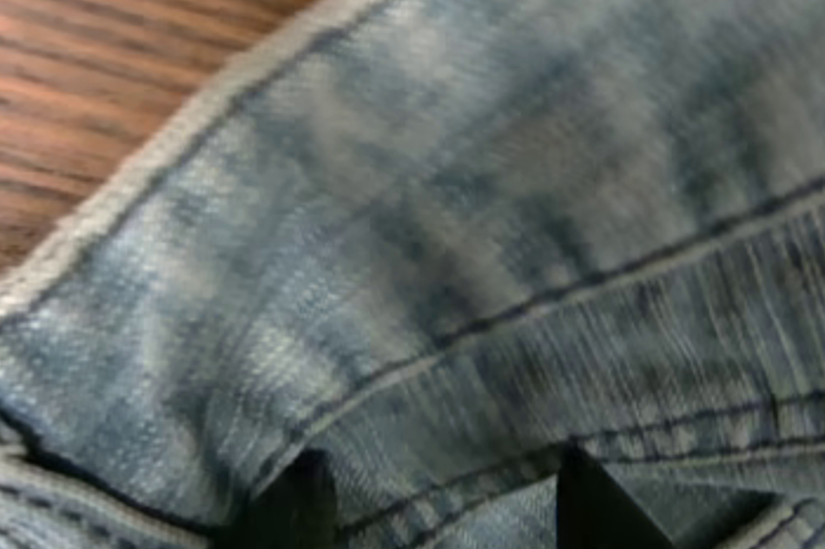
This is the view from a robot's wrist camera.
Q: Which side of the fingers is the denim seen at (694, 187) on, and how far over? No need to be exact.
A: Close to 3 centimetres to the right.
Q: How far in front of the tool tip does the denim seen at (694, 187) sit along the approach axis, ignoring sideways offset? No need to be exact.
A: 2 centimetres along the approach axis.
